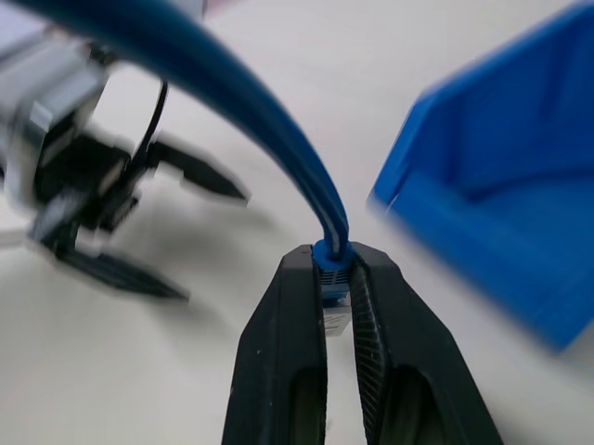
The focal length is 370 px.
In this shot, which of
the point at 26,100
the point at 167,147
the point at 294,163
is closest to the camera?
the point at 294,163

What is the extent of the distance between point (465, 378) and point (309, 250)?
0.04 meters

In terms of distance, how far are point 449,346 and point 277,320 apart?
30 millimetres

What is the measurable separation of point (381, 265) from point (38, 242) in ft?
0.61

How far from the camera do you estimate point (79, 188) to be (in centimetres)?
19.1

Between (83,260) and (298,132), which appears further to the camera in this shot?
(83,260)

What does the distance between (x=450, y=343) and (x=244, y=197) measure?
0.20 meters

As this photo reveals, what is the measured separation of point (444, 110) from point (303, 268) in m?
0.15

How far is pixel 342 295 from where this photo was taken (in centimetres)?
9.8

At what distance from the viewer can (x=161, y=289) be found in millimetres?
206

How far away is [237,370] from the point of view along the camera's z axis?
0.06 meters

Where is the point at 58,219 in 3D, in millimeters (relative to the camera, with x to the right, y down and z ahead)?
(-122, -3, 188)

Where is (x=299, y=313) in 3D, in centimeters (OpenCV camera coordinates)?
(0.1, 1.6, 6.6)

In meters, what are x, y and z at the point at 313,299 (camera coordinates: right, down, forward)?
(0.004, 0.014, 0.069)

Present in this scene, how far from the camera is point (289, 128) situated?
0.06 meters

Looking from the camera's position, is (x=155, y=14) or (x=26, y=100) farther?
(x=26, y=100)

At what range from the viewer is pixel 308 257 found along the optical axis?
84 mm

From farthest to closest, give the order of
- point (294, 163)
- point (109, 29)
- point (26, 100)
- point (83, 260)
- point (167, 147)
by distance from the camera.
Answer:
point (167, 147), point (83, 260), point (26, 100), point (294, 163), point (109, 29)

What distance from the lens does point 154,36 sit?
0.143 ft

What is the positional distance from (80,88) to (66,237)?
79 millimetres

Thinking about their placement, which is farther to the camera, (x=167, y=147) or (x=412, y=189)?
(x=167, y=147)

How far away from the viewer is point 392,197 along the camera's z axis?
0.20m

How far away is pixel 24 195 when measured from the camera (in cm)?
19.4
